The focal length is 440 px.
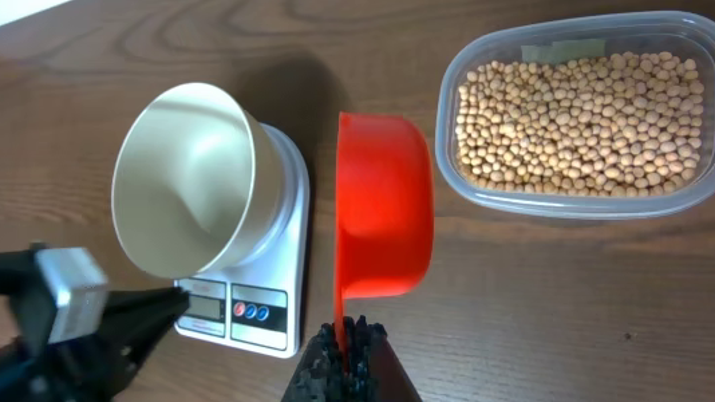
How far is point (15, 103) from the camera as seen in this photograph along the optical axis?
2.267 ft

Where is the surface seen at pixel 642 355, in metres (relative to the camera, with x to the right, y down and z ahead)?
(0.188, 0.102, 0.293)

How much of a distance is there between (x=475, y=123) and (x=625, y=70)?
3.66 inches

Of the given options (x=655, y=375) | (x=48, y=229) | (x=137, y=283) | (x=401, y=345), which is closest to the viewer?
(x=655, y=375)

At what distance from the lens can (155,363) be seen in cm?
47.2

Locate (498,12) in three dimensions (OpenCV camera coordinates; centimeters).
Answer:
(11.7, -15.7, 37.0)

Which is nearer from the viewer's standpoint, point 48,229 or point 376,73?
point 376,73

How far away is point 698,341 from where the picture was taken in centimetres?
28.2

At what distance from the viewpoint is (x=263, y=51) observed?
0.474 metres

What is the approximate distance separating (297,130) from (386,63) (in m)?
0.108

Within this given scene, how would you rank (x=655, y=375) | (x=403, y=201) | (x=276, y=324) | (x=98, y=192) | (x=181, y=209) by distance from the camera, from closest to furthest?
(x=403, y=201), (x=655, y=375), (x=276, y=324), (x=181, y=209), (x=98, y=192)

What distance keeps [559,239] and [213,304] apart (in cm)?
31.7

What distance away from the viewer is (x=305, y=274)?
1.338 ft

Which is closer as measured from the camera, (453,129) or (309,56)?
(453,129)

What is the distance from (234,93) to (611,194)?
380 mm

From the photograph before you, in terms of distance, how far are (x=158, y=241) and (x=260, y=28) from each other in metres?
0.257

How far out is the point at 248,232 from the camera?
0.336 m

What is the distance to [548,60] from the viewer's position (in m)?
0.297

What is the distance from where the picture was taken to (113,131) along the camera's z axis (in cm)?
56.7

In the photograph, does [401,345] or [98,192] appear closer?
[401,345]

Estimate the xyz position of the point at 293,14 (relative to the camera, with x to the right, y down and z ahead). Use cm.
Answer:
(-6.8, -20.0, 46.4)

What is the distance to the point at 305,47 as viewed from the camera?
0.450 m

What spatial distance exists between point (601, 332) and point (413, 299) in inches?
5.33
